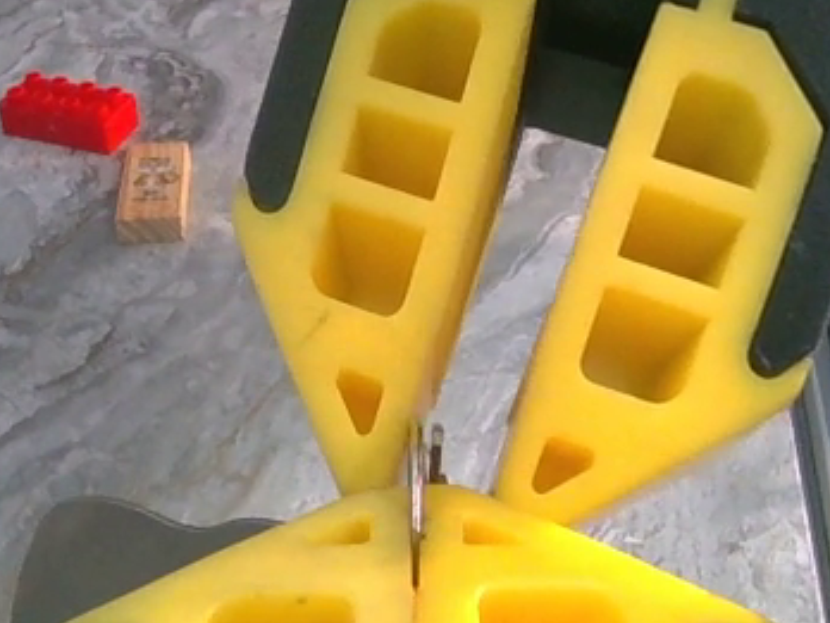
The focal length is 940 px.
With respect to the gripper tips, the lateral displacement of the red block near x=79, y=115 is 6.5 in to the left.
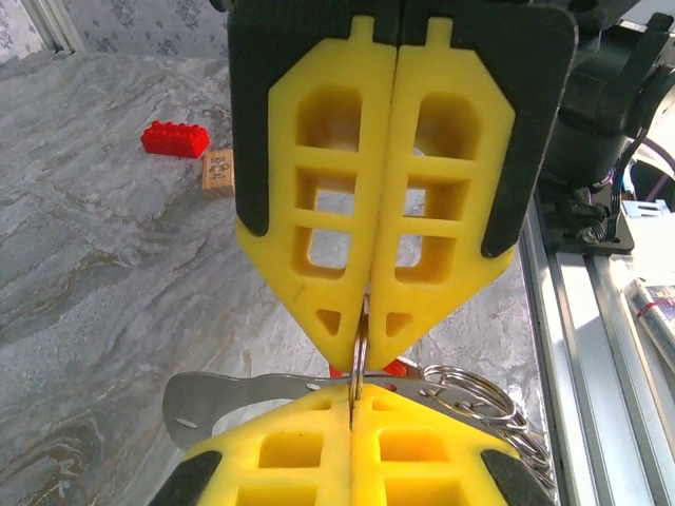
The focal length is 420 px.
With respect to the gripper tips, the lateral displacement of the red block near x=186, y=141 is 6.7 in to the left.
